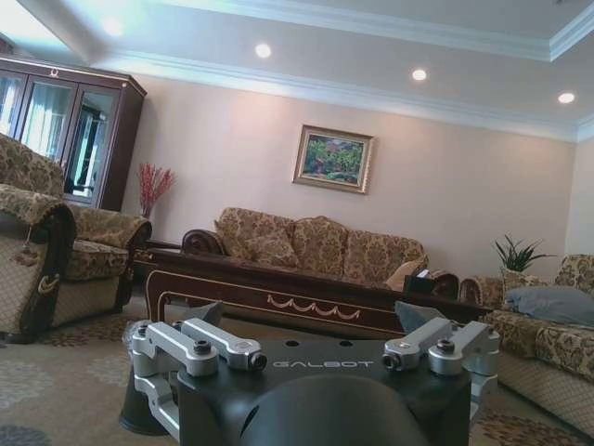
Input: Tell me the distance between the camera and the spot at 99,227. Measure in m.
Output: 2.43 meters
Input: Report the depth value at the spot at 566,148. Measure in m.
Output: 3.95 meters
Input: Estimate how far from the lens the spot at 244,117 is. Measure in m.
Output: 4.02 meters
